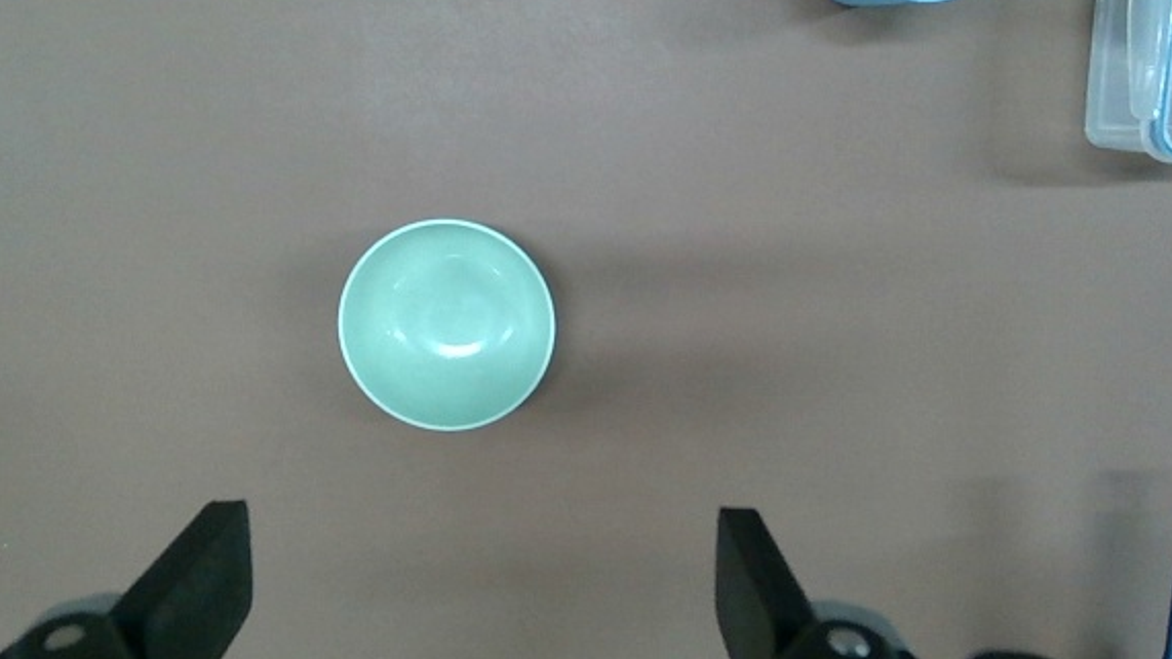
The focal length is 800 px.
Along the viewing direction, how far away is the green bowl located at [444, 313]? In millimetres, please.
540 mm

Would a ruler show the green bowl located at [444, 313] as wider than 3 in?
yes

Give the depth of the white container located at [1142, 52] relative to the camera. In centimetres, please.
47.4 cm

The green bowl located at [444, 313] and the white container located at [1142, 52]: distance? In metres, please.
0.463 m

